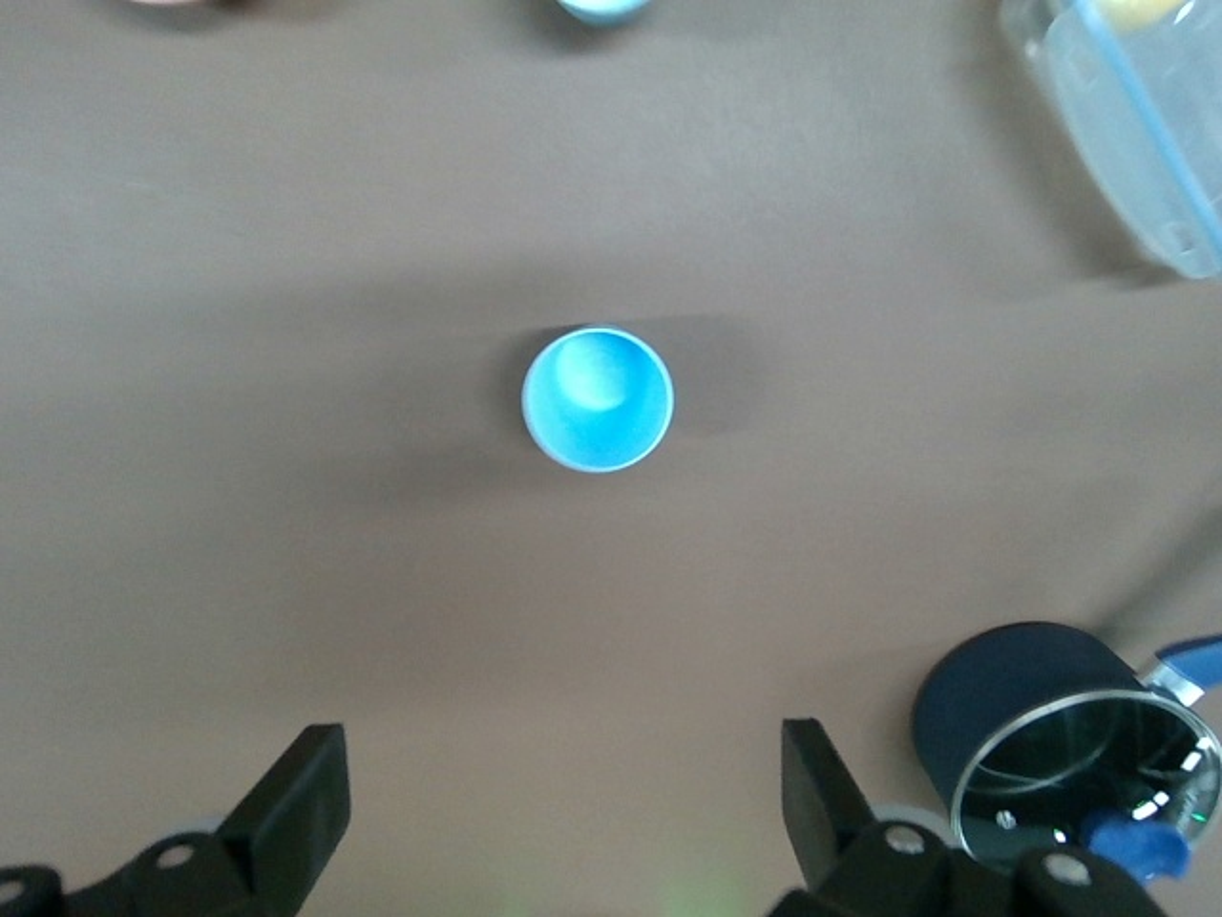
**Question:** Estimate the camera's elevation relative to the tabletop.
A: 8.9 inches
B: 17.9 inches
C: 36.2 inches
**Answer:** B: 17.9 inches

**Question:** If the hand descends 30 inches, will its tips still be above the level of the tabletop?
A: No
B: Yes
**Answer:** A: No

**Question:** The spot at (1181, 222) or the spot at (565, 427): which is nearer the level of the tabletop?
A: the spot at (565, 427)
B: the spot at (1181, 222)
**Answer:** A: the spot at (565, 427)

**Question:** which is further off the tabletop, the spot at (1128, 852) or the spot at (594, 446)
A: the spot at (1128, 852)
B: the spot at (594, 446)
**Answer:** A: the spot at (1128, 852)

